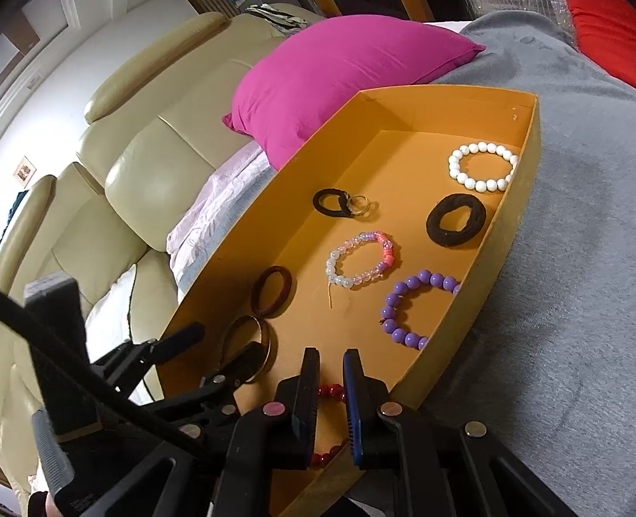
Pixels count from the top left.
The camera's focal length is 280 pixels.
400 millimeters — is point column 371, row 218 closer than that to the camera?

yes

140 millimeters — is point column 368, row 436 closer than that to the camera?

yes

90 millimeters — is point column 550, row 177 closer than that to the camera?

no

